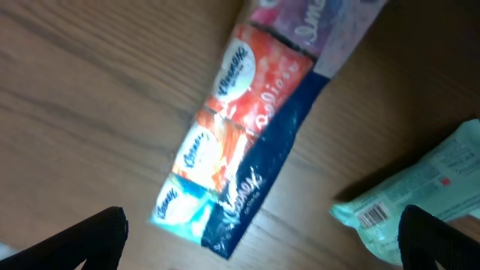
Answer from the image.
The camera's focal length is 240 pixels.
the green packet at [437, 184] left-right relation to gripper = right
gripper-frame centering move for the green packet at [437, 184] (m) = 0.144 to the right, 0.038 down
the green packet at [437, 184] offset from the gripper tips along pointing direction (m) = 0.072
